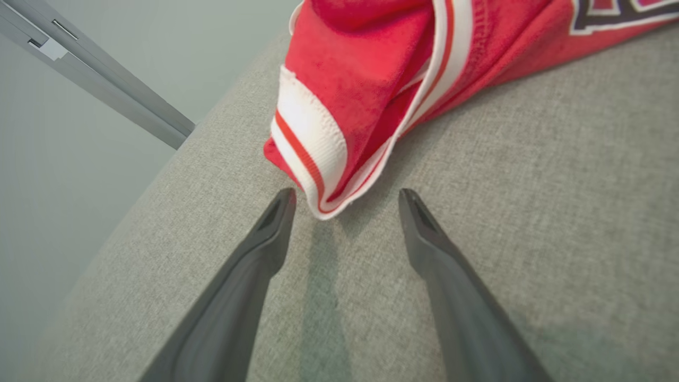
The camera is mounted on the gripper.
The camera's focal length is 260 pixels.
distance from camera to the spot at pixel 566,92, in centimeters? 10.3 centimeters
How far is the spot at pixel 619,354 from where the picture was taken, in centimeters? 6.2 centimeters
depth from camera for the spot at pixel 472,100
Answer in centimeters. 11.9 centimeters
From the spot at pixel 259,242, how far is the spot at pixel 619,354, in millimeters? 102 millimeters
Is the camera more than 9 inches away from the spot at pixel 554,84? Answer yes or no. No
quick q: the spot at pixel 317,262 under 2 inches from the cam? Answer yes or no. No
